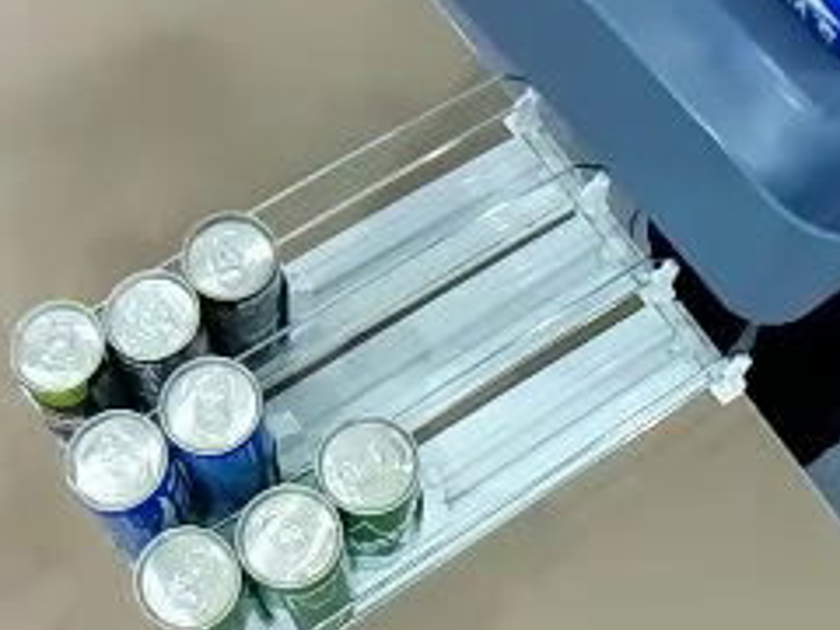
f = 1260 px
Length of the straight line joining the green can near 288,530 and the blue bin near 817,176 (m)? 0.31 meters
How wide should I open the fingers to get around the green can near 288,530 (m)? I'd put it at 0.05 meters.
